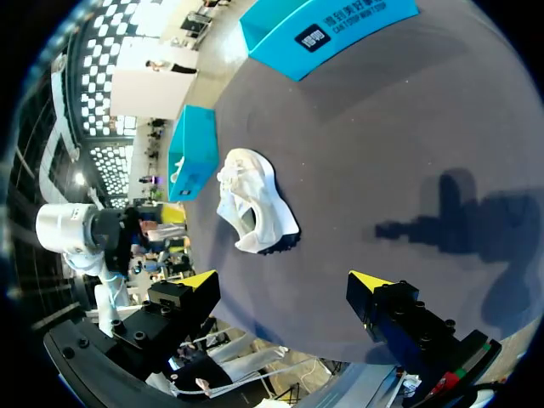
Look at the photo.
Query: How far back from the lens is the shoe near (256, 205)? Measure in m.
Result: 0.336 metres.
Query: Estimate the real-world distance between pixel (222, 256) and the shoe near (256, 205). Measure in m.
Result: 0.398 metres.
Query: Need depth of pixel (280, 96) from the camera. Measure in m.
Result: 0.381 metres.
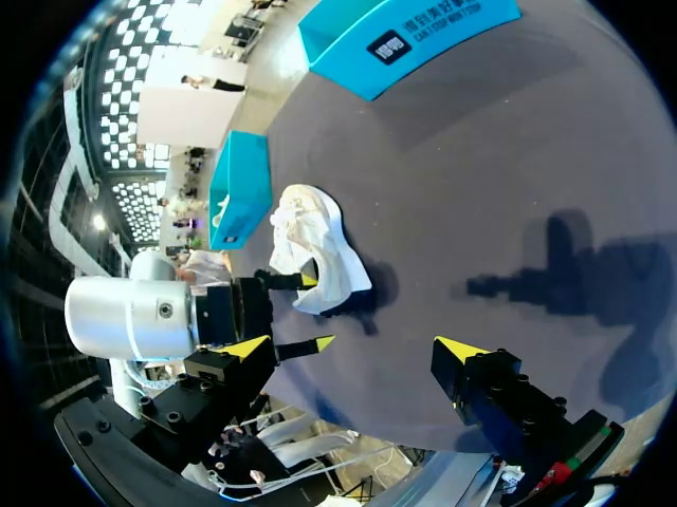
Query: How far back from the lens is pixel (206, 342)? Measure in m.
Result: 0.195 metres.
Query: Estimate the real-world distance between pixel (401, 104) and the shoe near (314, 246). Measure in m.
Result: 0.280 metres.
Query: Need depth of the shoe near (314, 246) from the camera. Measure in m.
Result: 0.343 metres.
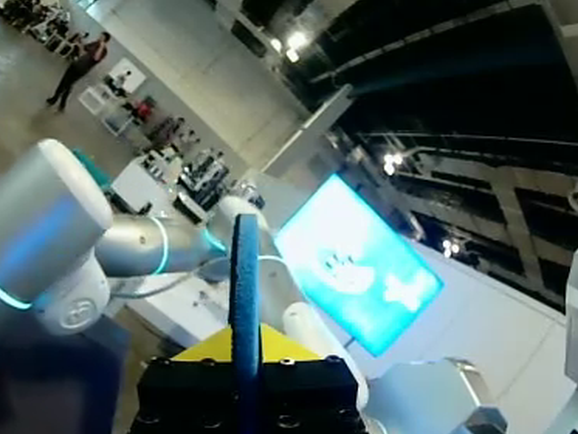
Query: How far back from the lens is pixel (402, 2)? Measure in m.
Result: 4.643 metres.
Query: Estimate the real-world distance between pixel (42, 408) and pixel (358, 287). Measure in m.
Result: 1.747 metres.
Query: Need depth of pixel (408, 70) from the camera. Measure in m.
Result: 5.773 metres.
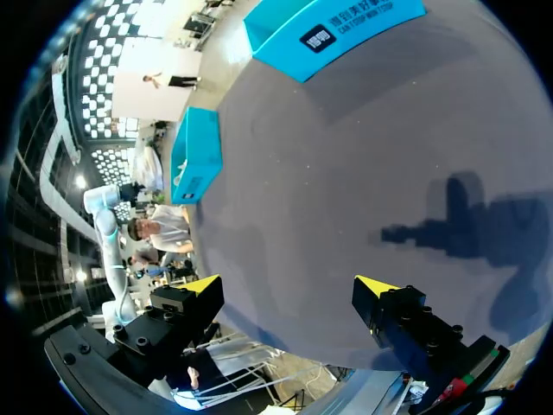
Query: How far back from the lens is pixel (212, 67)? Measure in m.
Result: 3.107 metres.
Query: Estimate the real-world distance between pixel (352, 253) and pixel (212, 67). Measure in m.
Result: 5.013 metres.
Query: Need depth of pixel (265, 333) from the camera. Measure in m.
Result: 0.493 metres.
